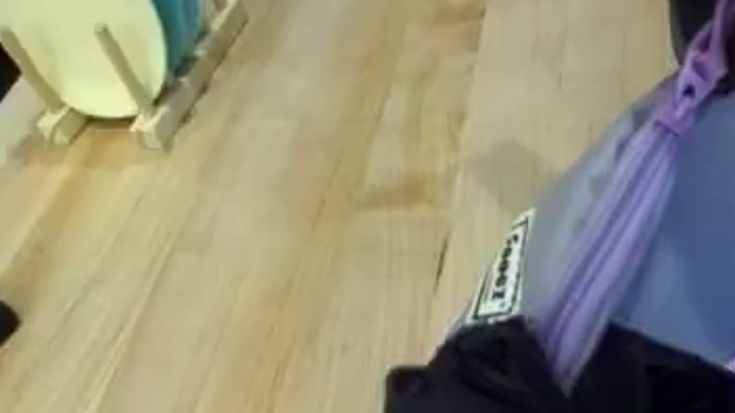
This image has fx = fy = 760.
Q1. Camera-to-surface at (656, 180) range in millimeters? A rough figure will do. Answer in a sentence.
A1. The distance between the lens and the surface at (656, 180) is 203 mm.

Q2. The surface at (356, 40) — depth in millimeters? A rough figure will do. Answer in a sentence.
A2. From where the picture was taken, the surface at (356, 40) is about 468 mm away.

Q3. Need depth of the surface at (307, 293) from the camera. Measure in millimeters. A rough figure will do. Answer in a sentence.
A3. The camera sees the surface at (307, 293) at a depth of 338 mm.

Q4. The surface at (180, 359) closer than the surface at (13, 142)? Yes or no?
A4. Yes

